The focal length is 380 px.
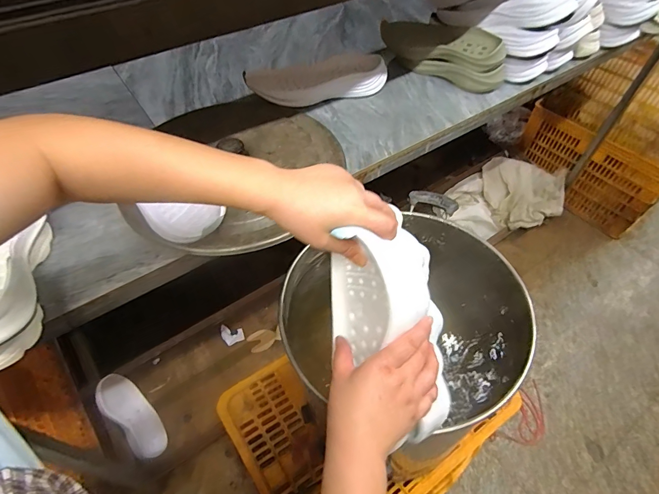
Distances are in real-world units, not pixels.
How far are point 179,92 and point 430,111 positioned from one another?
55.8cm

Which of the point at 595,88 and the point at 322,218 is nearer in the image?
the point at 322,218

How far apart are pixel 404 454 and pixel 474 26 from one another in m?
0.966

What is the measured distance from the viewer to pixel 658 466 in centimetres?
121.8

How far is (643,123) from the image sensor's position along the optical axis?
1487mm

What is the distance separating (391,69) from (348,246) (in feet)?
2.178

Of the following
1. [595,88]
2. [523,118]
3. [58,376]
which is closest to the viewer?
[58,376]

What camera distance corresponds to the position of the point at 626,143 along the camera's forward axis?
5.144ft

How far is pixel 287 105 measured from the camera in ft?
2.606

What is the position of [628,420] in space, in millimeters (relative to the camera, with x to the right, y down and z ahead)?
(1031, 598, 1297)

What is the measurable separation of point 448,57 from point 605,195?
1371mm

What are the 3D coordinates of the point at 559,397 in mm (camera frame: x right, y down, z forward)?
(822, 541, 1346)

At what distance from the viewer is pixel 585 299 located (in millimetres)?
1574

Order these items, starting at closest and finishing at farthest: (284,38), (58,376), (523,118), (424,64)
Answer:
(424,64)
(284,38)
(58,376)
(523,118)

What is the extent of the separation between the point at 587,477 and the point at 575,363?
392 millimetres

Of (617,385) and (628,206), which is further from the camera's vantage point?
(628,206)

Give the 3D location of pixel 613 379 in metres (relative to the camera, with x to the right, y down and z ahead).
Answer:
(1.049, 0.491, 1.388)

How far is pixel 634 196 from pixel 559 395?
0.963m

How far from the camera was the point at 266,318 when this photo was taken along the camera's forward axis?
1.551 metres

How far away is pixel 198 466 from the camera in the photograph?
1222 millimetres

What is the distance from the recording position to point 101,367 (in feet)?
4.973

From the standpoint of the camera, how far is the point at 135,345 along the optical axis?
5.158 ft

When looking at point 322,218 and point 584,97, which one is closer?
point 322,218
